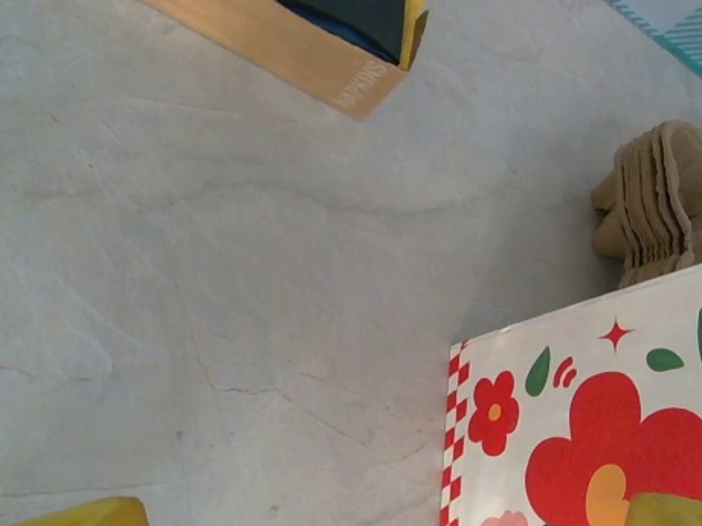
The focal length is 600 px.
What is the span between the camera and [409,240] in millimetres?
392

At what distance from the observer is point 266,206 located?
34.9 centimetres

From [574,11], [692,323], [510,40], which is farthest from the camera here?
[574,11]

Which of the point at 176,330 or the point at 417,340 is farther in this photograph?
the point at 417,340

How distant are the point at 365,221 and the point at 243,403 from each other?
138 millimetres

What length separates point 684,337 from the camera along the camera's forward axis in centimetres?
22.8

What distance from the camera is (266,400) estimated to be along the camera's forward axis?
0.313 meters

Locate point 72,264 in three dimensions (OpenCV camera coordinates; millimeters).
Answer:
(-131, 1, 289)

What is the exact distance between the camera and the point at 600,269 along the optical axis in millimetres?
480

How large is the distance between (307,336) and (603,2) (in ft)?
1.630

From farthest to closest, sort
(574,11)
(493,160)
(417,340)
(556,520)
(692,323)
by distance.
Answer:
(574,11) > (493,160) > (417,340) > (556,520) > (692,323)

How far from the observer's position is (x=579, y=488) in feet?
0.820

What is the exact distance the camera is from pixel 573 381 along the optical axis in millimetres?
275

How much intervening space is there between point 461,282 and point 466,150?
10.5 centimetres

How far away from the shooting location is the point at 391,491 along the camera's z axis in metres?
0.331

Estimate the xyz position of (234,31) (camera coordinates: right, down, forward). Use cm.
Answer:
(-6.6, -13.1, 35.1)

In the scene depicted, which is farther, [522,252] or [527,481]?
[522,252]

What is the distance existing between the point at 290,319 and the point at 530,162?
0.827 feet

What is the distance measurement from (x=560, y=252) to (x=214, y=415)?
29.7cm

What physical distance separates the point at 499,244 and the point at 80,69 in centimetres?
28.5

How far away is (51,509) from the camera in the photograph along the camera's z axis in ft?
0.829

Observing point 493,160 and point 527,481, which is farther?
point 493,160

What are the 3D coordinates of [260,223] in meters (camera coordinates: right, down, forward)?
(-0.051, -0.022, 0.343)
